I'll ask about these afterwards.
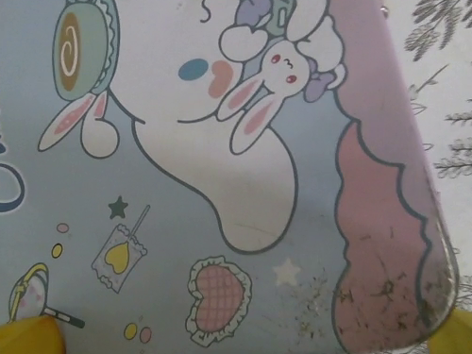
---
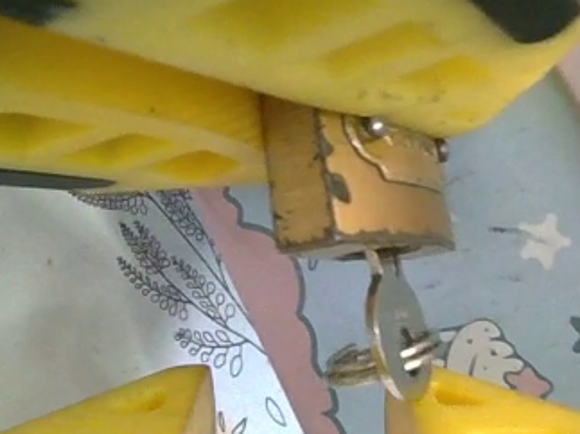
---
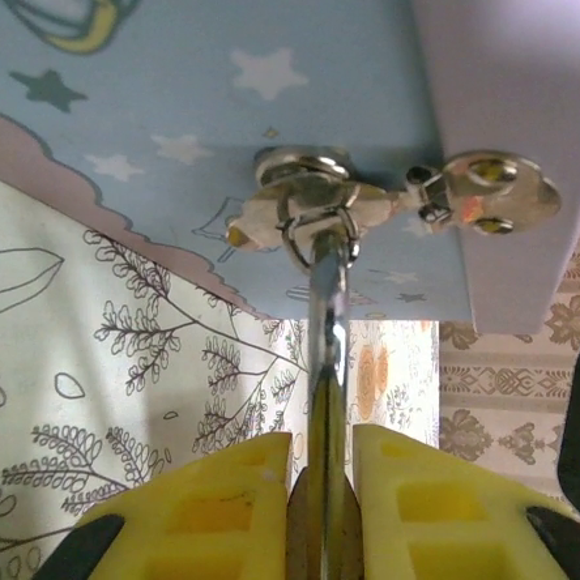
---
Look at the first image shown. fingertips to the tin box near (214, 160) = Left 7 mm, up 40 mm, forward 17 mm
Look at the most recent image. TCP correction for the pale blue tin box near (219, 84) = Left 10 mm, up 67 mm
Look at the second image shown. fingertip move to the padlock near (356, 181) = Right 5 mm, up 37 mm, back 8 mm
